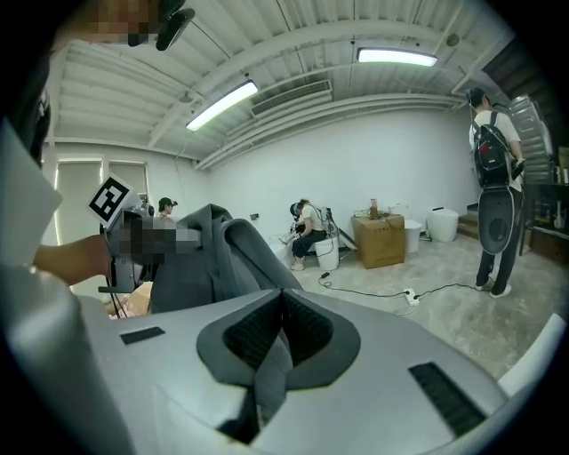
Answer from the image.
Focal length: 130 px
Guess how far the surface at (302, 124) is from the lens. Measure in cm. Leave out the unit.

217

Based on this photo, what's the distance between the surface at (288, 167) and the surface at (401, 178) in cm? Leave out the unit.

212

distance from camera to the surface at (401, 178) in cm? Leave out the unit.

189

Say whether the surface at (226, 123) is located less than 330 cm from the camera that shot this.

yes

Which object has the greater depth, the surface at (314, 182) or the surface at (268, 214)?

surface at (268, 214)

